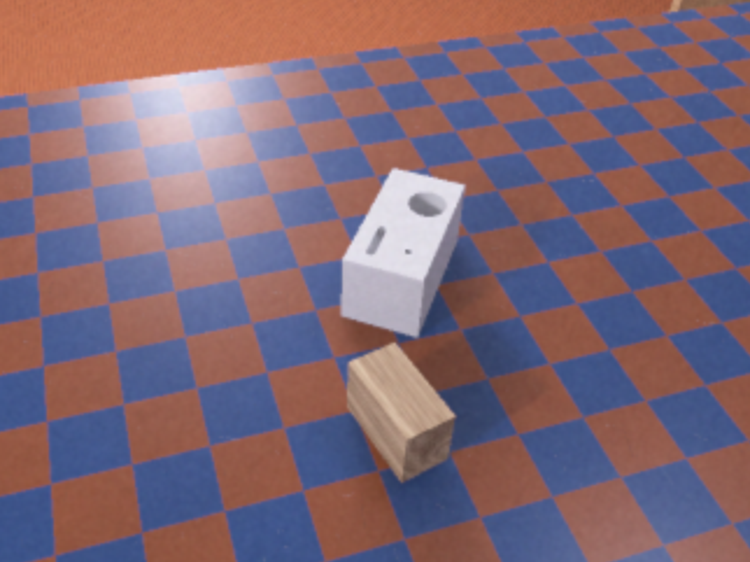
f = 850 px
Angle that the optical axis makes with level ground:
44°
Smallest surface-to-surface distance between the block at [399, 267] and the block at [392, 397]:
0.044 m
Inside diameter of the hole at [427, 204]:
0.026 m
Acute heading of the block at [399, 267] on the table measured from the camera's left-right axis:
71°
